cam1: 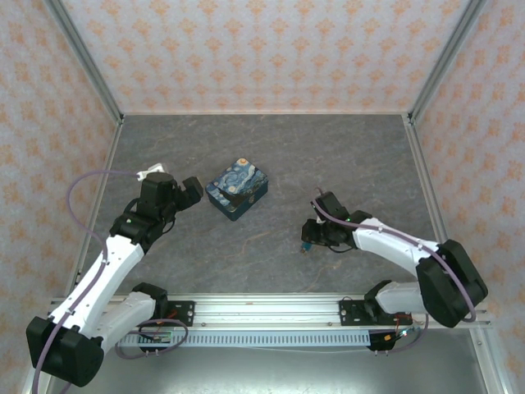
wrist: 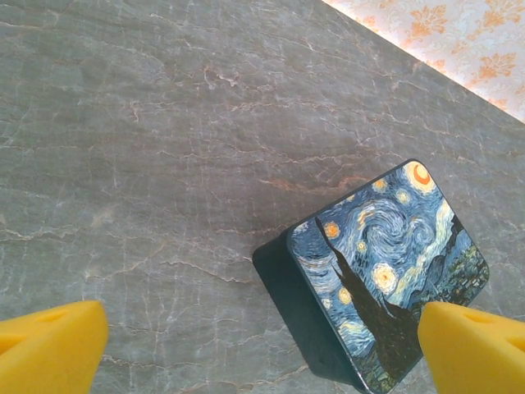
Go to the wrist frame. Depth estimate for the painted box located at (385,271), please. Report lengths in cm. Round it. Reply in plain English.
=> Its depth is about 24 cm.
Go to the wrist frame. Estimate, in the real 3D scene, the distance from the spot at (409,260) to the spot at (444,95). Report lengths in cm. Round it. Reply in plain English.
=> Just about 36 cm.
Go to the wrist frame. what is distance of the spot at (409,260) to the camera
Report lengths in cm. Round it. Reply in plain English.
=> Approximately 26 cm.
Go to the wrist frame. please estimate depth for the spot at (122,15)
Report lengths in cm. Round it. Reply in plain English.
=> Looks like 33 cm.
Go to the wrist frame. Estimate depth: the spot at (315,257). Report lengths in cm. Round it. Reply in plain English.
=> 23 cm.
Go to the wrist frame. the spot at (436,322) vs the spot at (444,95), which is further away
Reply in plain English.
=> Looks like the spot at (444,95).
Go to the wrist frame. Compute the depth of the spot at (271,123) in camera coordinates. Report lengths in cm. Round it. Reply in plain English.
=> Its depth is about 35 cm.
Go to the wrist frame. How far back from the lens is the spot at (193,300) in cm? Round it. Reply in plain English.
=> About 26 cm from the camera.
